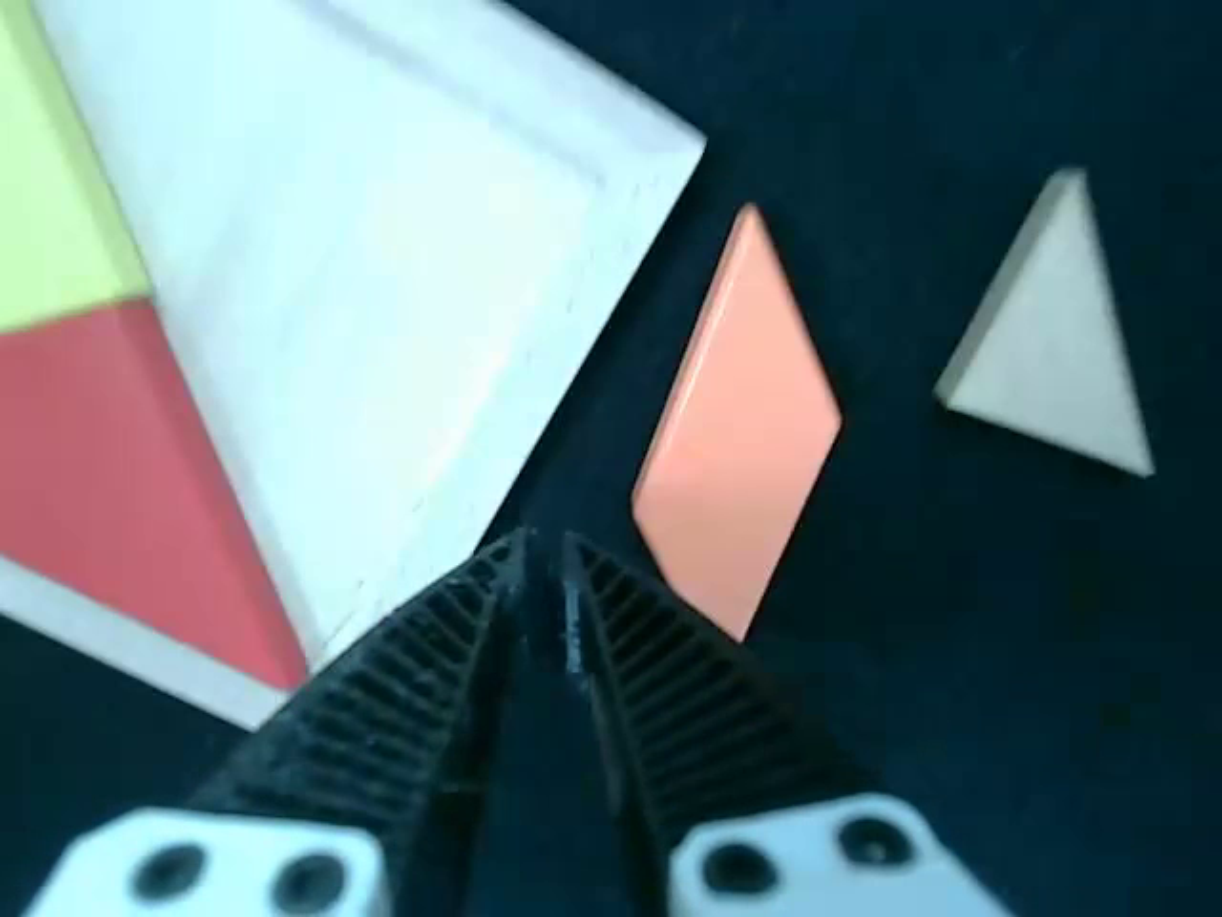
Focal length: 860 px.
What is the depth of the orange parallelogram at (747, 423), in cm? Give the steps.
Physical span ≈ 2.8 cm
Opposite edges: (670, 394), (827, 454)
Span in pixels = √((827 - 670)² + (454 - 394)²) = 168 px
Depth = focal length · physical span / span in pixels = 860 · 2.8 / 168 = 14.3 cm
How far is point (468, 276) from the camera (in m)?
0.136
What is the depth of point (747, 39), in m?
0.126
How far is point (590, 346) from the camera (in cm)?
14.0
